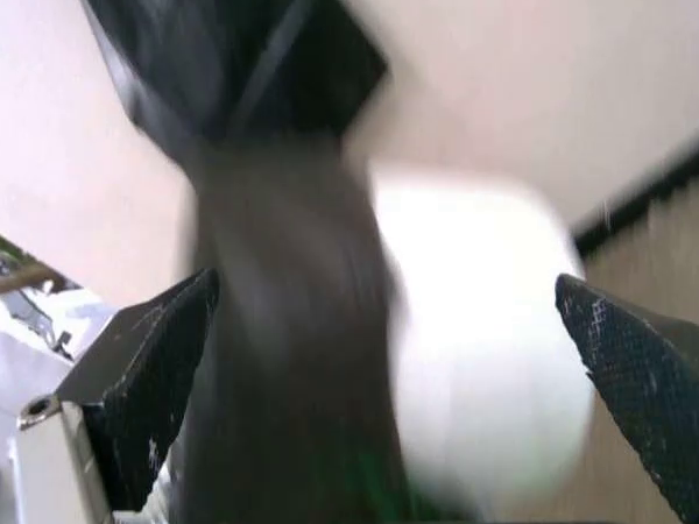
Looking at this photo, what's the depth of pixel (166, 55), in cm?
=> approximately 46.1 cm
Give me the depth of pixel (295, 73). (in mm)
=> approximately 464 mm
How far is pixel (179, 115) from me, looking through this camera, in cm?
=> approximately 50.1 cm
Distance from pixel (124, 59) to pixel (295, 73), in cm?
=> approximately 22.2 cm
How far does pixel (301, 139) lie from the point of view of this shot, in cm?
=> approximately 50.2 cm
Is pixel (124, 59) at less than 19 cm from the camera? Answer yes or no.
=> no
